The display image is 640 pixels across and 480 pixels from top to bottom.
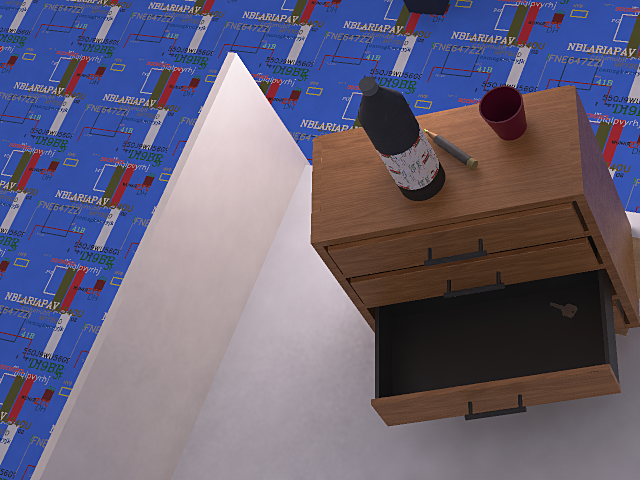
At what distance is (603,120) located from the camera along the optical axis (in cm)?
444.4

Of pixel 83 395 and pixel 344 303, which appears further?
pixel 344 303

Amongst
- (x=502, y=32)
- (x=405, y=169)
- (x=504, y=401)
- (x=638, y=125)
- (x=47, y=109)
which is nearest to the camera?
(x=405, y=169)

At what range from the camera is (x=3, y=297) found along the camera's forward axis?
4.888 m

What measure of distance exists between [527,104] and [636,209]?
4.344ft

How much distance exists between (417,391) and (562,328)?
1.011ft

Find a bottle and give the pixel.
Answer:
(399, 141)

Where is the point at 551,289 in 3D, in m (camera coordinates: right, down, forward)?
(0.454, 0.097, 3.231)

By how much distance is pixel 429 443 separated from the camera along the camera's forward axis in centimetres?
333.0

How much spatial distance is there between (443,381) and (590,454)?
1.038 feet

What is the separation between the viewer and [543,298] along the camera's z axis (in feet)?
10.617

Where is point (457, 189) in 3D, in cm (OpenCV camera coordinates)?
(24.9, -9.2, 298.9)

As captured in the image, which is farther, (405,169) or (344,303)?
(344,303)

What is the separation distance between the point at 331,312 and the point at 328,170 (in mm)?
543

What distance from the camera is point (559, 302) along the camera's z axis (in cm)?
321.9

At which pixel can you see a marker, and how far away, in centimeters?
(453, 150), 301.4 centimeters

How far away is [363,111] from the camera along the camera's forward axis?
281.9 cm

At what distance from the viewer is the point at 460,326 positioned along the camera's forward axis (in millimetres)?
3271

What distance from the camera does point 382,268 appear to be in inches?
121.80
